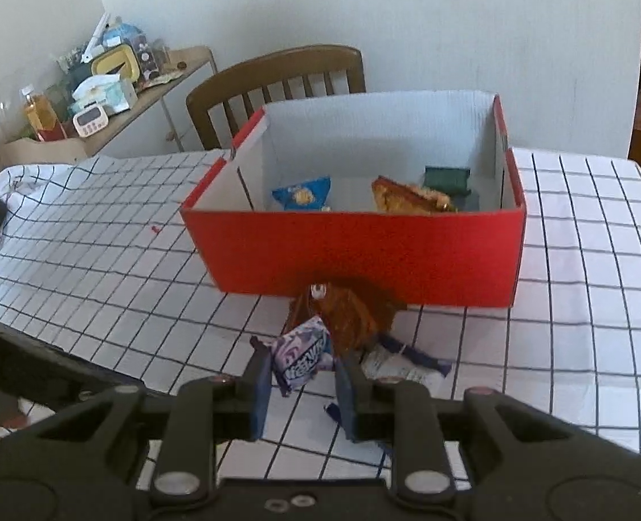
What depth does the camera see the small purple-and-white candy wrapper at (302, 355) at? Answer: 14.9 cm.
I need to know which of the surface at (357, 187) and the surface at (386, 408) is farther from the camera. Answer: The surface at (357, 187).
Guess how far the dark green pack at (446, 179) is from the lens. Answer: 46.4 cm.
does the camera sit more than 10 cm from the surface at (234, 496)
Answer yes or no. Answer: No.
Depth to the surface at (350, 166), please. Answer: 52.2 cm.
